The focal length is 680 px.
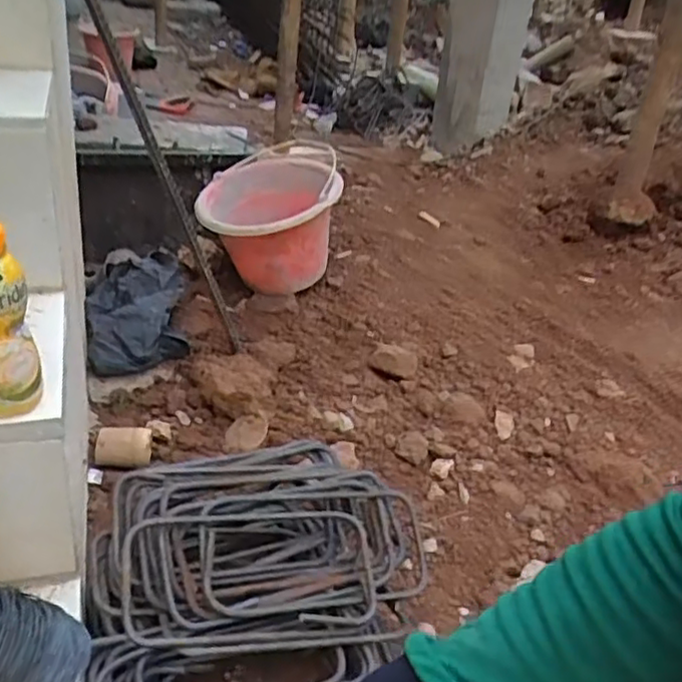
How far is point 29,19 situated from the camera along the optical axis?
887 mm

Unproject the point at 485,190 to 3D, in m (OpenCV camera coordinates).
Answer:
(0.378, -0.393, 1.774)

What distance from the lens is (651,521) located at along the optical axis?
39.5cm

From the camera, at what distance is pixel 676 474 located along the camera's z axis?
100.7cm

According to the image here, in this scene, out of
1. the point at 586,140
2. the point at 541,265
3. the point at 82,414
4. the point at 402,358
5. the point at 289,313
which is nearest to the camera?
the point at 82,414

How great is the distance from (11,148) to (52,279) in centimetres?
16.6

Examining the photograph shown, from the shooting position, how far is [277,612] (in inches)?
25.65

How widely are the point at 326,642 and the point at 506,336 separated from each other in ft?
2.551

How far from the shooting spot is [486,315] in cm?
132.6

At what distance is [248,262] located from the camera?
1.347m

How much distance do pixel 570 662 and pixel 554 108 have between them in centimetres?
184.3

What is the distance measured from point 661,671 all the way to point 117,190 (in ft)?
4.626

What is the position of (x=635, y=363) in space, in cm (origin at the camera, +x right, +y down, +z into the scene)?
(53.1, 4.1, 122.8)

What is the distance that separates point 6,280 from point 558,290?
1127 mm

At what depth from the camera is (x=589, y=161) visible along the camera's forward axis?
1.778 m

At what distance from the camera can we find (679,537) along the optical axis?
0.380 meters

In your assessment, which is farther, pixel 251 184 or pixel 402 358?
pixel 251 184

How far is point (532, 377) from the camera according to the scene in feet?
3.909

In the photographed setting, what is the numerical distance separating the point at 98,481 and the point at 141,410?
161mm

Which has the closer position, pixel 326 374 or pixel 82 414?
pixel 82 414

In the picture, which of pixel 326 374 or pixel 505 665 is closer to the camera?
pixel 505 665

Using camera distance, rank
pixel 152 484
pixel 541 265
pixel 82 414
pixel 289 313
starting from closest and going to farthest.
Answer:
pixel 152 484
pixel 82 414
pixel 289 313
pixel 541 265

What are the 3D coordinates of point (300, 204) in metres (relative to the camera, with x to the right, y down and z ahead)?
(-0.083, -0.280, 1.391)
